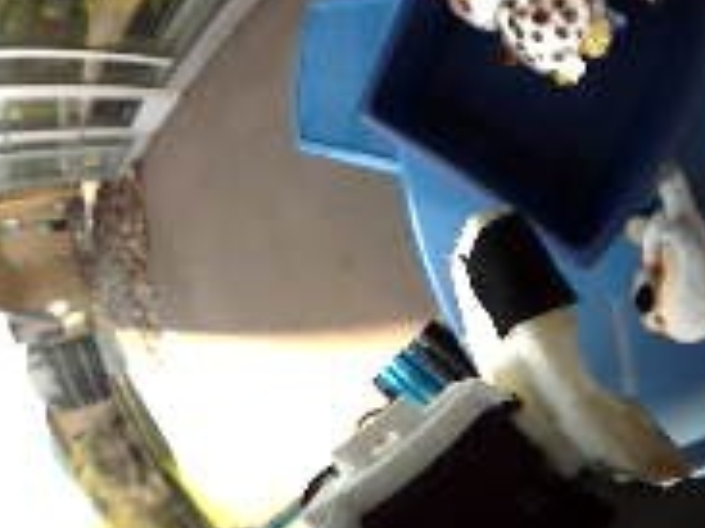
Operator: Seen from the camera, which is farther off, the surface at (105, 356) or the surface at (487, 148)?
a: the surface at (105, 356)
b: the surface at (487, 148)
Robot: a: the surface at (105, 356)
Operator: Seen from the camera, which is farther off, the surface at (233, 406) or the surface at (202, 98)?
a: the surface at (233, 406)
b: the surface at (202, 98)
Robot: a: the surface at (233, 406)
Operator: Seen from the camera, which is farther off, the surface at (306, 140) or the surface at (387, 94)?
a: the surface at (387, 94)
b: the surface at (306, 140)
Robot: b: the surface at (306, 140)
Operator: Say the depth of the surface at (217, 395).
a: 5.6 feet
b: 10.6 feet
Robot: b: 10.6 feet
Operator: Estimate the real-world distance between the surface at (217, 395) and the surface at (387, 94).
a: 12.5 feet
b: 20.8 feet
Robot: a: 12.5 feet
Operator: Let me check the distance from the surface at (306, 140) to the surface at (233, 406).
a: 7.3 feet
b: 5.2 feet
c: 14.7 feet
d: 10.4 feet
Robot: d: 10.4 feet
